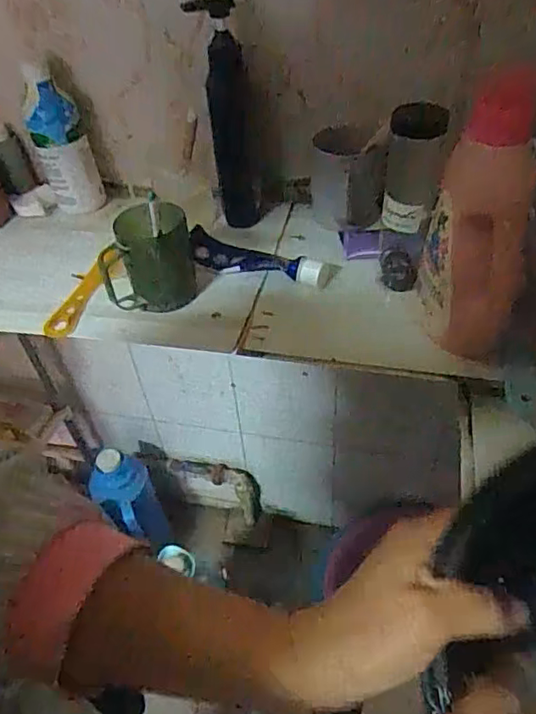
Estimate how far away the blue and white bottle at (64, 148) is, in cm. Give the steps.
Endpoints: (33, 63), (83, 213)
True span ≈ 20.7 cm
Span in the image = sqrt((83 - 33)^2 + (213 - 63)^2) = 158 px
Focal length ≈ 560 px
Distance = focal length * true span / span in the image = 560 * 20.7 / 158 = 73.4 cm
